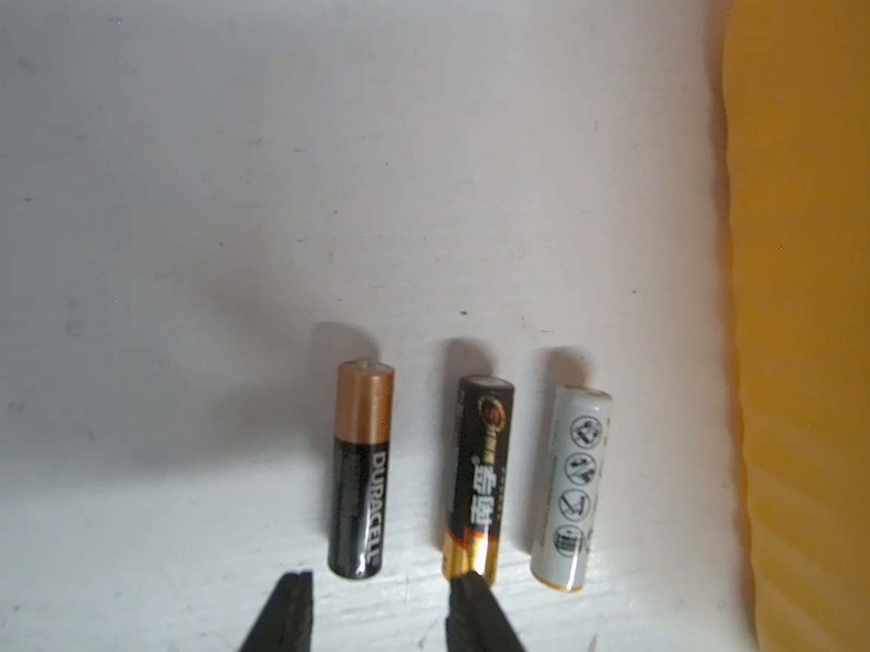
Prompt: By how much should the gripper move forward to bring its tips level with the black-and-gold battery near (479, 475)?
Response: 30 mm.

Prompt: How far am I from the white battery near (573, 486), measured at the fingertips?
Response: 58 mm.

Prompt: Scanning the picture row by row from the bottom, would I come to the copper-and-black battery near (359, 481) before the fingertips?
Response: No.

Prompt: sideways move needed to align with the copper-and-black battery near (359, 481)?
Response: Left by 6 mm.

